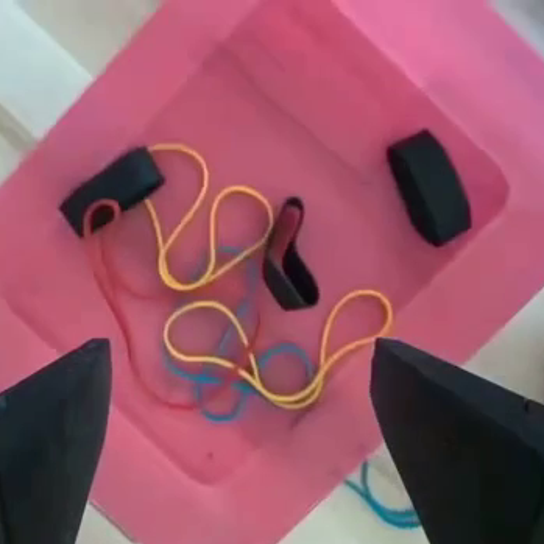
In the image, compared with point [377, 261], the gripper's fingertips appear lower.
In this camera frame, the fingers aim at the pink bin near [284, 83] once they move up.
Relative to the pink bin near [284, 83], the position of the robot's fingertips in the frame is lower.
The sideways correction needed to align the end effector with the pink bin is 3.1 cm to the right.
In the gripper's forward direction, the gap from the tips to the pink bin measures 18.7 cm.
